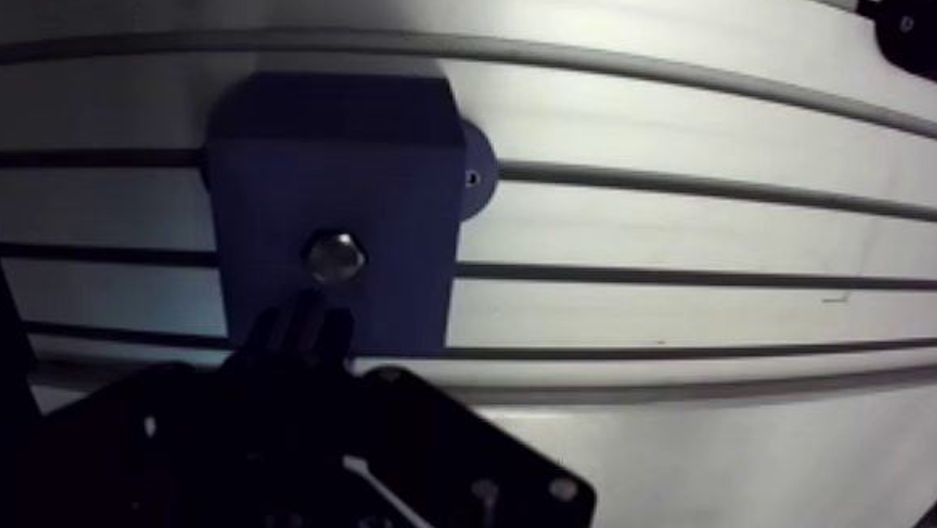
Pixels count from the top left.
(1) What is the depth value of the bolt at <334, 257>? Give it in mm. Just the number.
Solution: 184
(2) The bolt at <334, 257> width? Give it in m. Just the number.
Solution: 0.018
